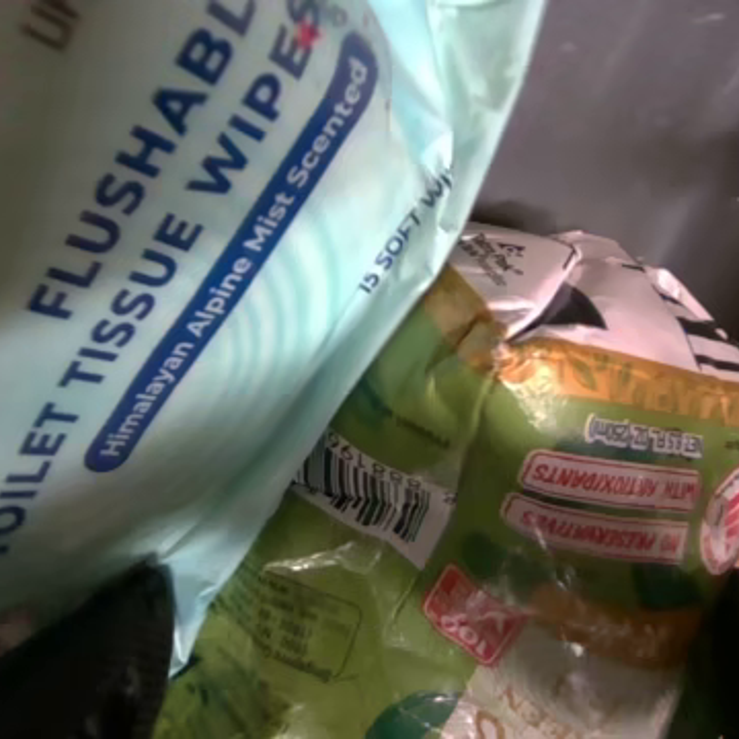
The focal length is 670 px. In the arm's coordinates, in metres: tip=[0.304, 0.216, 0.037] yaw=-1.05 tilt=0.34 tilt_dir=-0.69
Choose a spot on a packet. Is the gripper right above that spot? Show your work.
Packet: pixel (469, 594)
Spot straight below the gripper: (421, 606)
Offset right in the image: about 0.001 m
Offset up in the image: about 0.014 m
Image right, in the arm's axes = (cos(yaw), sin(yaw)) = (cos(-1.05), sin(-1.05)) = (0.498, -0.867)
Image up, in the arm's axes = (-sin(yaw), cos(yaw)) = (0.867, 0.498)
Move = offset right * image right + offset up * image up = 0.001 * (0.498, -0.867) + 0.014 * (0.867, 0.498) = (0.013, 0.006) m
New position = tip + move = (0.304, 0.216) + (0.013, 0.006) = (0.317, 0.222) m
Length of the move = sqrt(0.013^2 + 0.006^2) = 0.014 m
Lined up (within 0.02 m)? 0.014 < 0.02, so yes
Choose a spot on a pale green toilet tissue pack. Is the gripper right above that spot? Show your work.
Pale green toilet tissue pack: pixel (122, 202)
Spot straight below the gripper: (421, 606)
Offset right in the image: about -0.031 m
Offset up in the image: about 0.058 m
Image right, in the arm's axes = (cos(yaw), sin(yaw)) = (cos(-1.05), sin(-1.05)) = (0.498, -0.867)
Image up, in the arm's axes = (-sin(yaw), cos(yaw)) = (0.867, 0.498)
Move = offset right * image right + offset up * image up = -0.031 * (0.498, -0.867) + 0.058 * (0.867, 0.498) = (0.035, 0.056) m
New position = tip + move = (0.304, 0.216) + (0.035, 0.056) = (0.339, 0.272) m
Length of the move = sqrt(0.035^2 + 0.056^2) = 0.066 m
Lined up (within 0.02 m)? 0.066 >= 0.02, so no
